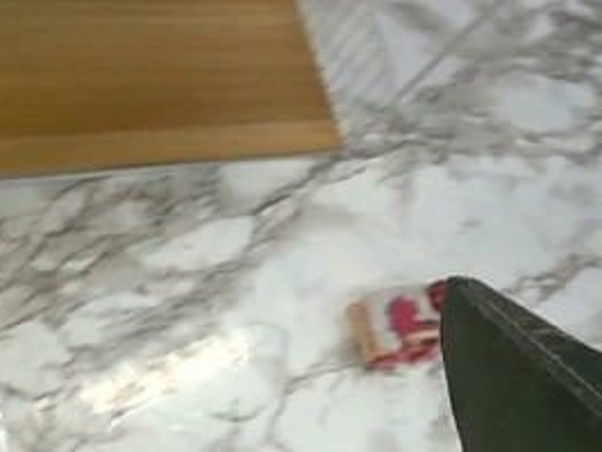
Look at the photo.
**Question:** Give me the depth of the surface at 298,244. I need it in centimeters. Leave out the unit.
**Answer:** 55.5

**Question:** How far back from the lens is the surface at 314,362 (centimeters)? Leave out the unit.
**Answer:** 53.0

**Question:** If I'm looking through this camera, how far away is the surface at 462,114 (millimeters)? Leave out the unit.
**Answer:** 659

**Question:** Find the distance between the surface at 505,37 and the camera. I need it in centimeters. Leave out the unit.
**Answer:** 71.2

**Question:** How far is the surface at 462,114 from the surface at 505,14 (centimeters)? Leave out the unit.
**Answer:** 11.8

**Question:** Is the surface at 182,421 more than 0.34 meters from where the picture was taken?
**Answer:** Yes.

